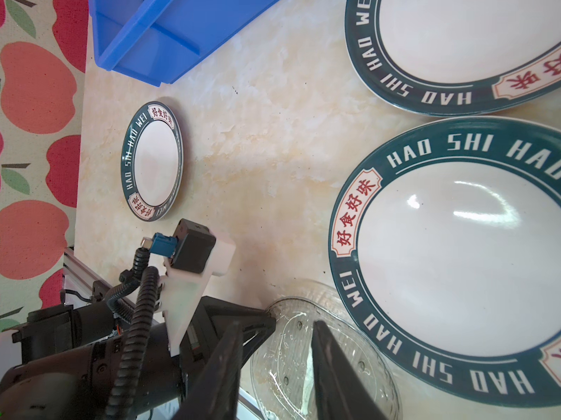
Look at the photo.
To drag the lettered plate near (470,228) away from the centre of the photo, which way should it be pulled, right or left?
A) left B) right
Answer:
B)
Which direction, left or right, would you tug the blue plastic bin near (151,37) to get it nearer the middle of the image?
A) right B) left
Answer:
A)
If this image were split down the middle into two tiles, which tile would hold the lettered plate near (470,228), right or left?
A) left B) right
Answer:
B)
